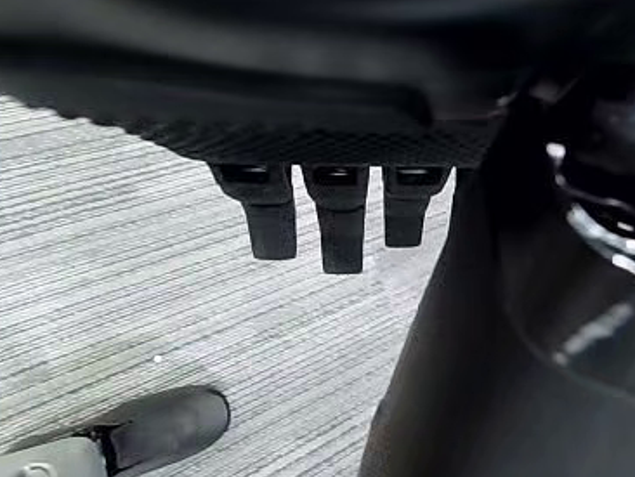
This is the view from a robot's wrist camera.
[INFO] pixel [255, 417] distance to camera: 635 millimetres
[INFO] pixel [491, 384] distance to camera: 69 millimetres
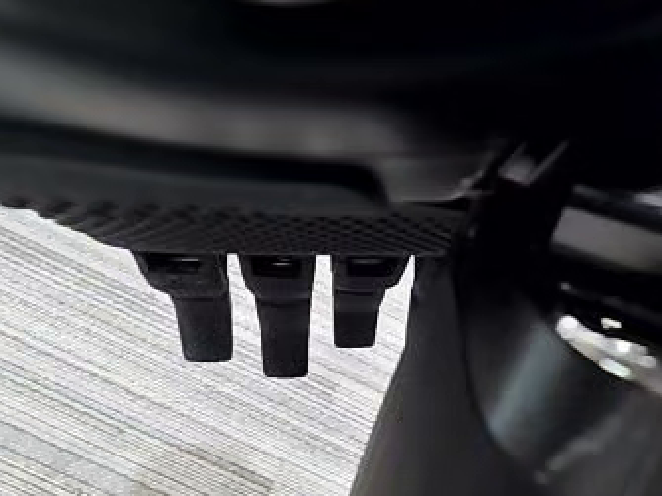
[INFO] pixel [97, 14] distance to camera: 54 millimetres
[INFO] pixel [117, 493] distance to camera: 546 millimetres
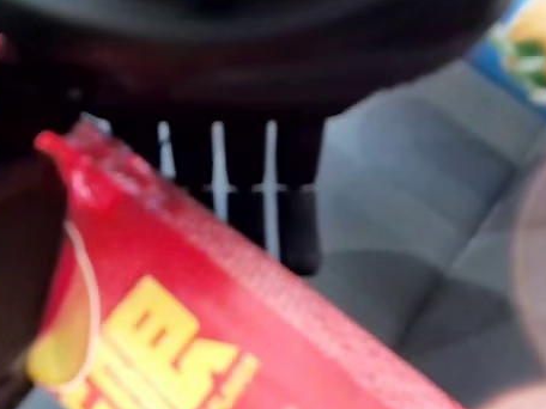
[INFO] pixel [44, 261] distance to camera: 76 millimetres
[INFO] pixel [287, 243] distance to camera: 109 millimetres
